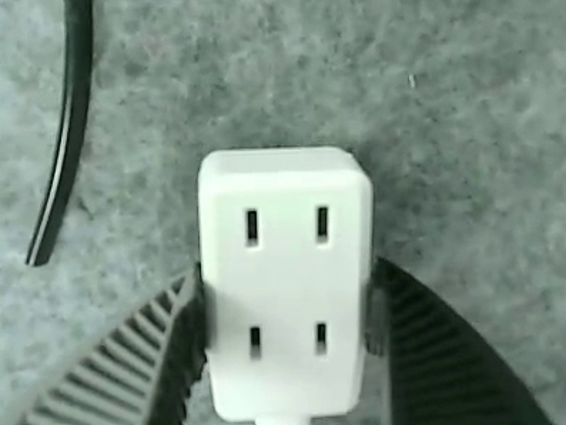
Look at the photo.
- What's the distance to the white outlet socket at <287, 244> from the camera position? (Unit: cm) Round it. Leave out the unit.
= 10
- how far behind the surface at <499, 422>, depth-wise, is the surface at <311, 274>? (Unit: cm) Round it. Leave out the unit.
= 2
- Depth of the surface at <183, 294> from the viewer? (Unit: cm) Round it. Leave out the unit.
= 11
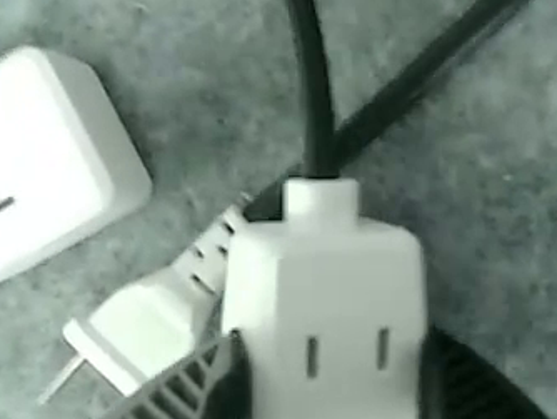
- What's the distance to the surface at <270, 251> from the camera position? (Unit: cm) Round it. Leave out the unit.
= 10
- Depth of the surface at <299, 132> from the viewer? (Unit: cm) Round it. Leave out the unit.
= 12
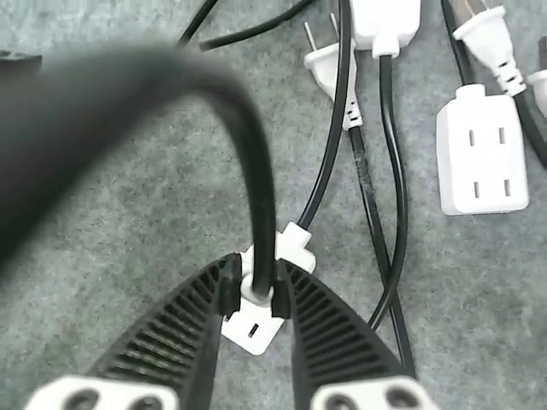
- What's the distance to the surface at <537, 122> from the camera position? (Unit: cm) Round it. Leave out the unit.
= 18
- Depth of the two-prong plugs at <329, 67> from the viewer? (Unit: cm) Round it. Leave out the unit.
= 19
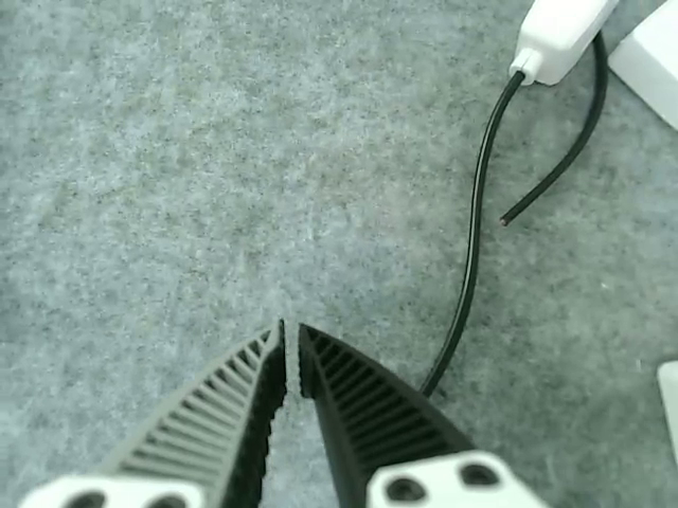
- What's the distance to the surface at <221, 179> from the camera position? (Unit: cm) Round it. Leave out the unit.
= 17
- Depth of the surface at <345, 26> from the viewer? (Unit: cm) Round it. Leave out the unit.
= 18
